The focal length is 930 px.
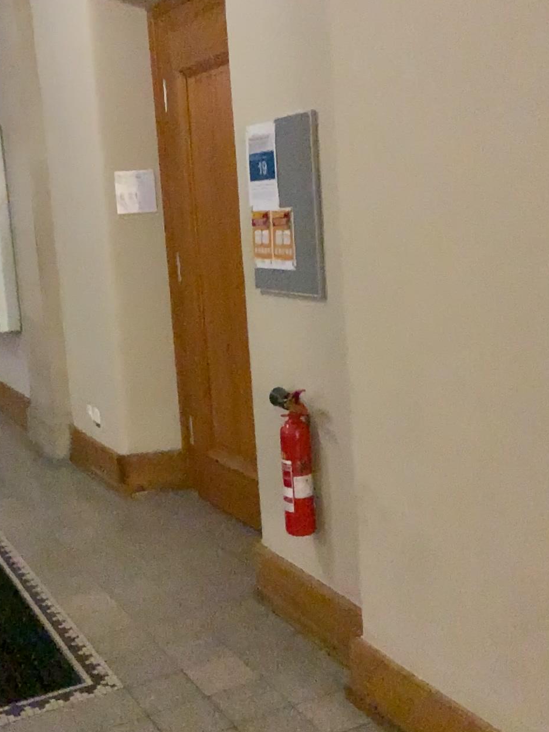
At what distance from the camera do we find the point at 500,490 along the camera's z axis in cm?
225

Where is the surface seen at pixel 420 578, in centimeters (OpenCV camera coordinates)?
(39, 57, 258)

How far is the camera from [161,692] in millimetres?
2985

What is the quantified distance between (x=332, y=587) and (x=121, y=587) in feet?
3.27

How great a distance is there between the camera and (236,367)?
14.4 ft

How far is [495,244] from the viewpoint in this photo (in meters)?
2.13

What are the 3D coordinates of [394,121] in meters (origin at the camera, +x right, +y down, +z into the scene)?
(0.31, -0.63, 2.39)

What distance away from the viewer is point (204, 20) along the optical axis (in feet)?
14.0

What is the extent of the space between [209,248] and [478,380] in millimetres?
2540

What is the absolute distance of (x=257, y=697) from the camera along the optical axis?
2.94 m

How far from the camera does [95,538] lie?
4347mm

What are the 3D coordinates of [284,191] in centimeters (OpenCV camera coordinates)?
(3, -58, 311)

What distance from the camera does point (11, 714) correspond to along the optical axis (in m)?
2.90

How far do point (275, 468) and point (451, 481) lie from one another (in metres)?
0.94

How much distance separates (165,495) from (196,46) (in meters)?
2.29

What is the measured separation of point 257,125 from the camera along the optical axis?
10.6ft

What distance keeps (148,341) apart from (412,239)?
2.71m
